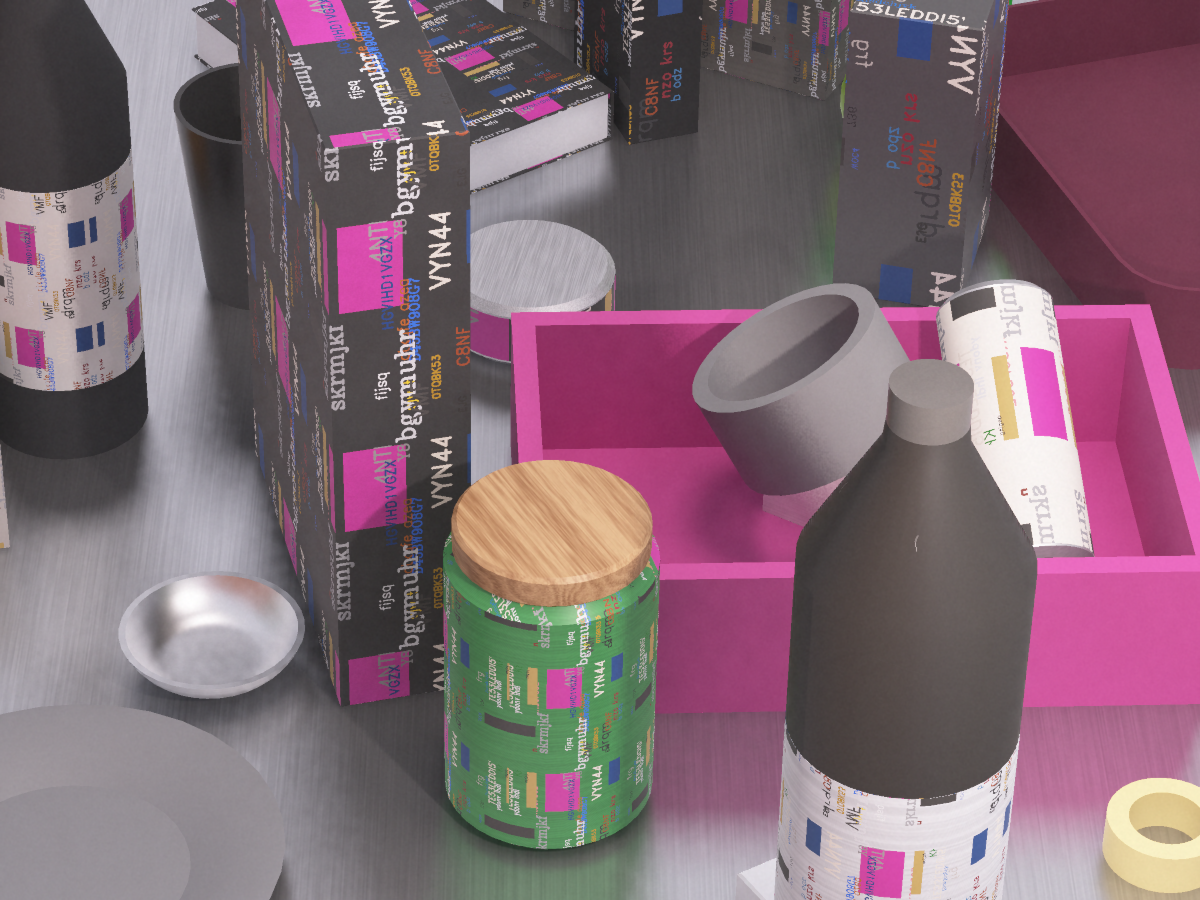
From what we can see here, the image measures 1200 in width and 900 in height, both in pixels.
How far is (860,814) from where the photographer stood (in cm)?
142.0

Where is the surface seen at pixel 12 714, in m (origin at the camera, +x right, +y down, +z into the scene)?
(-0.252, 0.113, 1.651)

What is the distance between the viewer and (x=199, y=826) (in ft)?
5.280

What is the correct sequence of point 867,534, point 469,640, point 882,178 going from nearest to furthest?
point 867,534
point 469,640
point 882,178

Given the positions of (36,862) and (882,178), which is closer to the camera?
(36,862)

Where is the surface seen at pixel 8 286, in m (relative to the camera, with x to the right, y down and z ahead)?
(-0.271, -0.075, 1.768)

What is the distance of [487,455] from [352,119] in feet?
1.096

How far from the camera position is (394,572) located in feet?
5.397

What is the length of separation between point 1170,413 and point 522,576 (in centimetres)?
36.6

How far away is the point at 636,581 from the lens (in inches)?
60.96

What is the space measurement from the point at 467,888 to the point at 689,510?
0.889 ft

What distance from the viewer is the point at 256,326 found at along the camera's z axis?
1764 mm

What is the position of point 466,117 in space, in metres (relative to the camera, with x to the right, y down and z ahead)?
(-0.070, -0.174, 2.014)

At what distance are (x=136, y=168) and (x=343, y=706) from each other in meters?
0.449

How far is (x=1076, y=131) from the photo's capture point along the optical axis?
206.5 centimetres

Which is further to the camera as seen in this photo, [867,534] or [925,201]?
[925,201]

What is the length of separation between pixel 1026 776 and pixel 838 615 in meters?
0.308

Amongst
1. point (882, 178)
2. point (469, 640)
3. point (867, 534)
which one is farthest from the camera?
point (882, 178)

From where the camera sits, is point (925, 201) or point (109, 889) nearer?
point (109, 889)

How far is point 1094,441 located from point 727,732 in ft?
0.913

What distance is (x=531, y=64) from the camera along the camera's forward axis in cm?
205.7

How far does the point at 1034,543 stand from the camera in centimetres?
166.4

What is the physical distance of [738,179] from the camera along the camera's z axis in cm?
202.7
